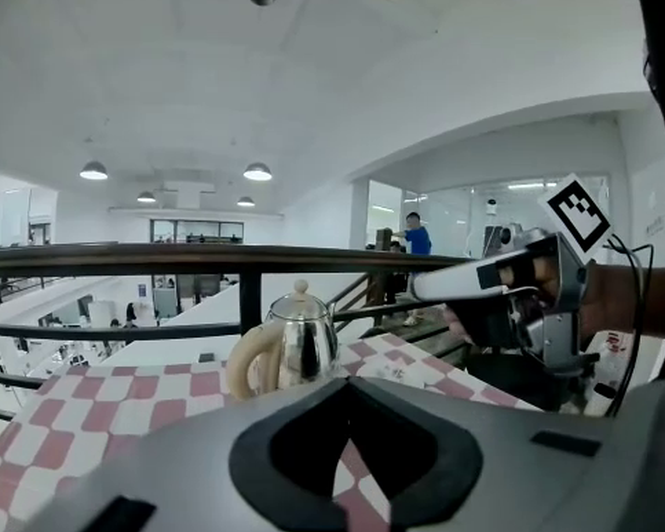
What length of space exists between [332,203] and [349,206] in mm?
563

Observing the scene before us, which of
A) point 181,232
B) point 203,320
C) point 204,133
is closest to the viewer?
point 203,320

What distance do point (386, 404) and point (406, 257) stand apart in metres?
0.806

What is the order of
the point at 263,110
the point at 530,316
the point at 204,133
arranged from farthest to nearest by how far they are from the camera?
1. the point at 204,133
2. the point at 263,110
3. the point at 530,316

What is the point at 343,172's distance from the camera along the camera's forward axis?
3.209 m

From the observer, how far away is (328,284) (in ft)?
8.011

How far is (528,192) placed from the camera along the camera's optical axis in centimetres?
241.6

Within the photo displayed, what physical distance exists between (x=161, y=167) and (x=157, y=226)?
5.915 ft

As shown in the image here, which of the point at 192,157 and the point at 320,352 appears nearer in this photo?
the point at 320,352

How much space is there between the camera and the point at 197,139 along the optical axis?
361.7cm

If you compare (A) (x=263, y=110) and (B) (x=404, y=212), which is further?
(B) (x=404, y=212)

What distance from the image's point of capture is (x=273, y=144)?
3.984 meters

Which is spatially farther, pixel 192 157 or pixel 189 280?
pixel 189 280

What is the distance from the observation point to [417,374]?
0.454 meters

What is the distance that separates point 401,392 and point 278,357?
0.793 ft

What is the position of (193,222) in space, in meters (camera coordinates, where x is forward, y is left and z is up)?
(5.627, 4.203, 1.327)

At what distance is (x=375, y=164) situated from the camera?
2.656 m

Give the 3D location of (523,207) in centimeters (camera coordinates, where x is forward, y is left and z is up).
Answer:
(251.3, -301.6, 95.9)

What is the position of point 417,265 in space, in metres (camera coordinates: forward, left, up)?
(0.853, -0.367, 0.004)

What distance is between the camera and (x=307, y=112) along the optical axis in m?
3.089

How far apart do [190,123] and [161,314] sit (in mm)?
5286

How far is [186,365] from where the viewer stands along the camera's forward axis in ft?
1.381

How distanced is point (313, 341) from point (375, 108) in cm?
298.0
